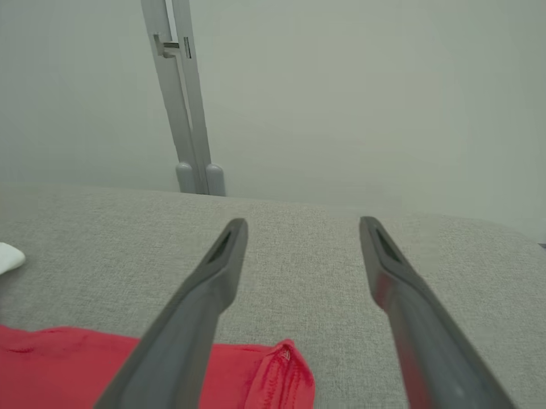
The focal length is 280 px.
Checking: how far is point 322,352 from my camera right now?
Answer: 21.9 centimetres
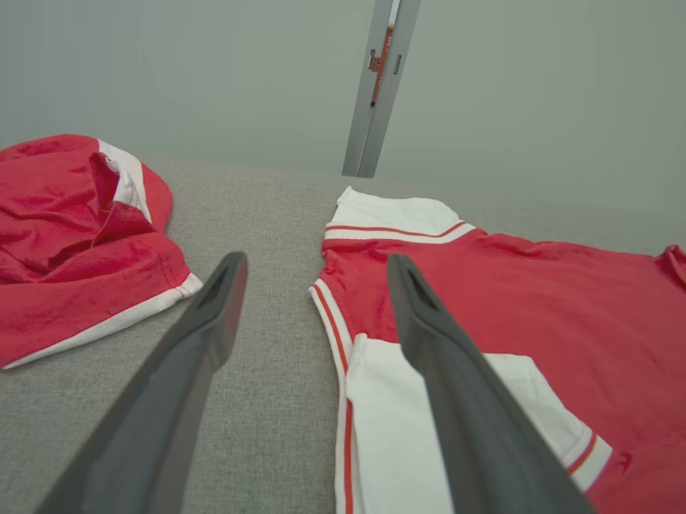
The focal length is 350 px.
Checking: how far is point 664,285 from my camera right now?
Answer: 37.8 centimetres
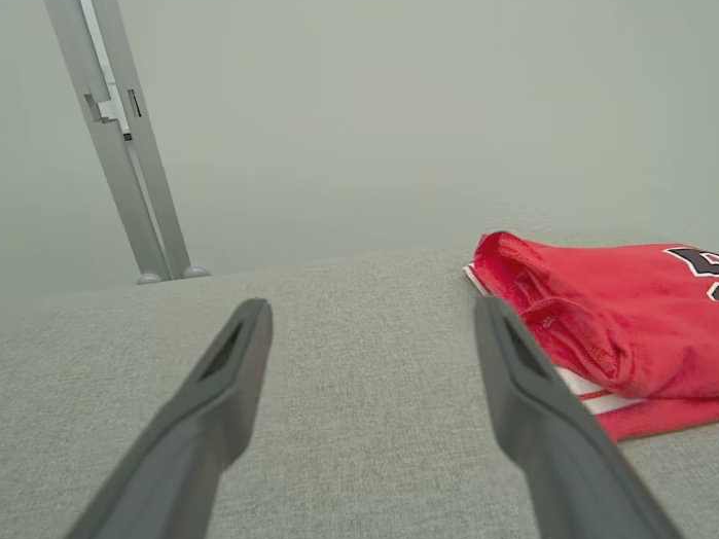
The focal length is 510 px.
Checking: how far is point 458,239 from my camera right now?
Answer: 81.2 centimetres
